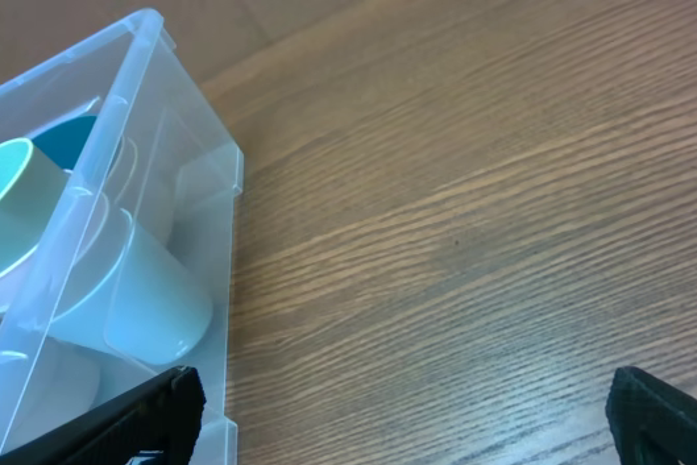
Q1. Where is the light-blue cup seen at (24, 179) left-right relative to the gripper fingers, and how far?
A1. Left 16.1 cm.

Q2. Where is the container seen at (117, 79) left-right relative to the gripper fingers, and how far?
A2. Left 17.0 cm.

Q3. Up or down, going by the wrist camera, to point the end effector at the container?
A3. Up.

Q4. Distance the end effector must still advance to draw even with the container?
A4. 19.6 cm.

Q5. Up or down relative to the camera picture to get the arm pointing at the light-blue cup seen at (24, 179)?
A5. Up.

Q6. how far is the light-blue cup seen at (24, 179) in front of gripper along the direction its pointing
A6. 10.2 cm.

